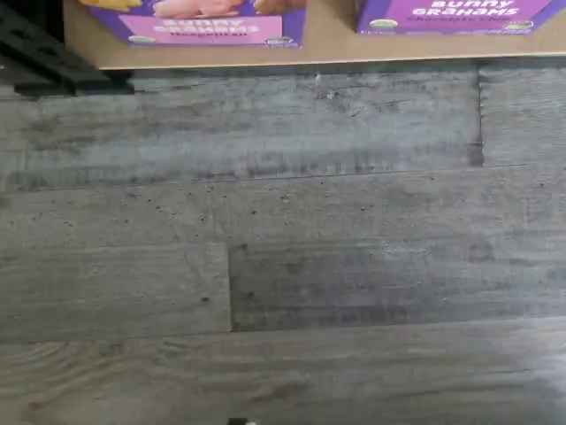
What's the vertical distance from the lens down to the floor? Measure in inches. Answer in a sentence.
It's 19.7 inches up.
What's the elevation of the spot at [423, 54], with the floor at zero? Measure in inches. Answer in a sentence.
Its height is 2.6 inches.
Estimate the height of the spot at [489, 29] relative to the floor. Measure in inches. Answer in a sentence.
It's 3.4 inches up.
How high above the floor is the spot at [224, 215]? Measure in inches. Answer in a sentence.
It's 0.0 inches up.
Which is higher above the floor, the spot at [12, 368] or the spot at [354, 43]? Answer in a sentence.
The spot at [354, 43] is higher.
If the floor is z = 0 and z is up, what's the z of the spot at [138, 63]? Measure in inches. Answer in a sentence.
It's 2.8 inches up.
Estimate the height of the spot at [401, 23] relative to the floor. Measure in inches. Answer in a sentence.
Its height is 3.9 inches.
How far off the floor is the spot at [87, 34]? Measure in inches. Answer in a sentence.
It's 3.0 inches up.
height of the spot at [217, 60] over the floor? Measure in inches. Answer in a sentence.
Its height is 2.7 inches.
